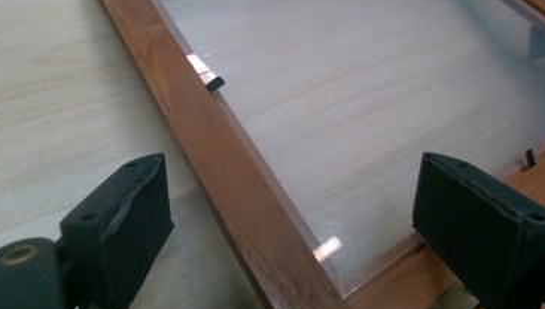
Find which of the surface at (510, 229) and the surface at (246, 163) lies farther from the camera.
My answer is the surface at (246, 163).
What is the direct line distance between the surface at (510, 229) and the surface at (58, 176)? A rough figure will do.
My estimate is 13 centimeters.
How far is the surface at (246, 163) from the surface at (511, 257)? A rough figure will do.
roughly 6 centimeters
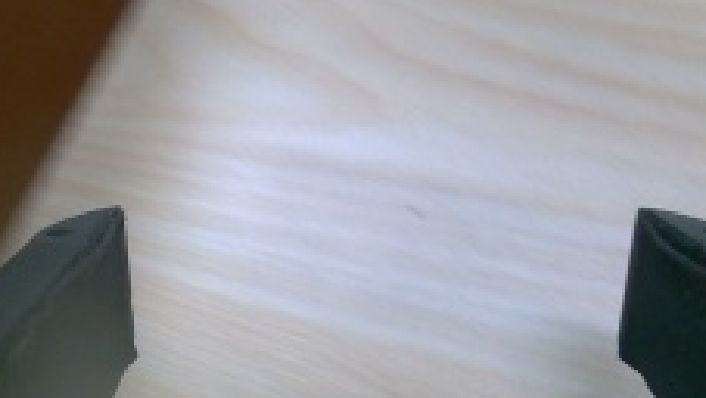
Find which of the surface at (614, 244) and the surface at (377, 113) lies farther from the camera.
My answer is the surface at (377, 113).
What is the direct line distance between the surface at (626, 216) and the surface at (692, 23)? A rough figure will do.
My estimate is 5 centimeters.
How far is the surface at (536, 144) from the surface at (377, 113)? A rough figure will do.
roughly 4 centimeters
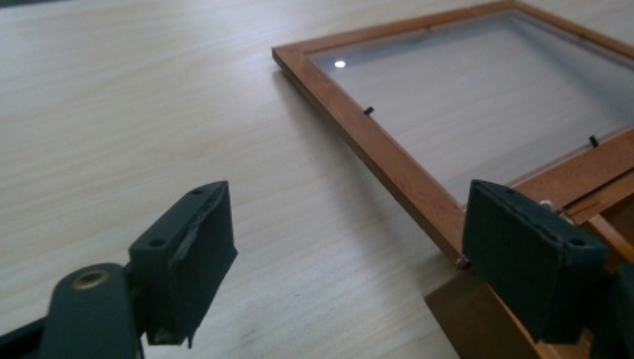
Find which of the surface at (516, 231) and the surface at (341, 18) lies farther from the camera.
My answer is the surface at (341, 18).
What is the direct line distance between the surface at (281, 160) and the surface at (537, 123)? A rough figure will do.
My estimate is 20 centimeters.
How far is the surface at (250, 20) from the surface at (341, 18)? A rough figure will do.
roughly 8 centimeters
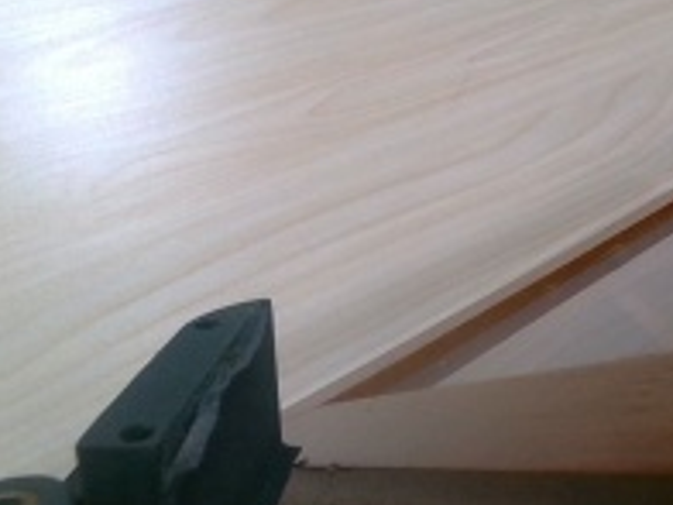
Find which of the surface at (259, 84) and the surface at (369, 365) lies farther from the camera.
My answer is the surface at (259, 84).
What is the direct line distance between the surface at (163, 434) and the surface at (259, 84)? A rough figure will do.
My estimate is 28 centimeters.
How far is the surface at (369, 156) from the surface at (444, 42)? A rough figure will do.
roughly 10 centimeters
